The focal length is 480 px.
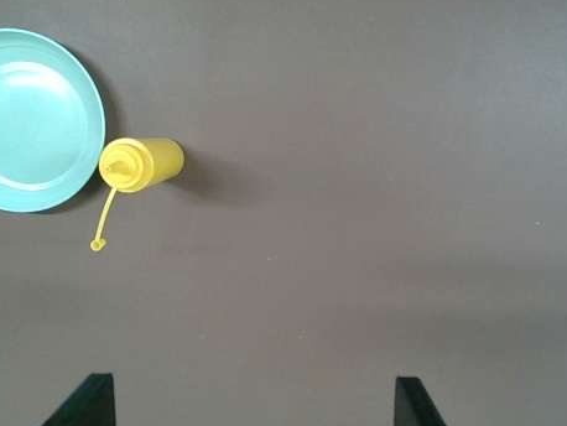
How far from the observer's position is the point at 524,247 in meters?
0.57

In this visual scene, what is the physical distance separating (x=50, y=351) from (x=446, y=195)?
1.711ft

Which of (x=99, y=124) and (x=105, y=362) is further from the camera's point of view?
(x=105, y=362)

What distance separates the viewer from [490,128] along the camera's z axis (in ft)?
1.79

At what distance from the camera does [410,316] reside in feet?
1.92

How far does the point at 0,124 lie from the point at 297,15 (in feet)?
1.17

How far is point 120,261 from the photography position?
0.58 meters

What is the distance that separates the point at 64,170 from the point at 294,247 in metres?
0.28

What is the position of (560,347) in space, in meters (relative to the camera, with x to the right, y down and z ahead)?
(0.346, 0.168, 0.588)

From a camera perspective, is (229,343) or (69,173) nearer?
(69,173)

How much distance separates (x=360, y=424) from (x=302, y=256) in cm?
23.4

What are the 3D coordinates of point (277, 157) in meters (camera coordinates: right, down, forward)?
(-0.006, -0.063, 0.553)

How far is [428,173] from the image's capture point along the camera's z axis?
55.4 centimetres

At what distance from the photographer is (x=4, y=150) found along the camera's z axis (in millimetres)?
550

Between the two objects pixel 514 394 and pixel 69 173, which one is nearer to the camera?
pixel 69 173

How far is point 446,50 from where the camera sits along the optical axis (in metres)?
0.53

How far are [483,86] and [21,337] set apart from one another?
63.1 centimetres

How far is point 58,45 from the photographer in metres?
0.51

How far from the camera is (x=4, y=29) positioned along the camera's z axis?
535mm

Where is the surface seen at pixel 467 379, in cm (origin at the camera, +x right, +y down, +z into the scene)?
(23.2, 21.0, 59.7)

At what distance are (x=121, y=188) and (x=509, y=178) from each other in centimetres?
42.7
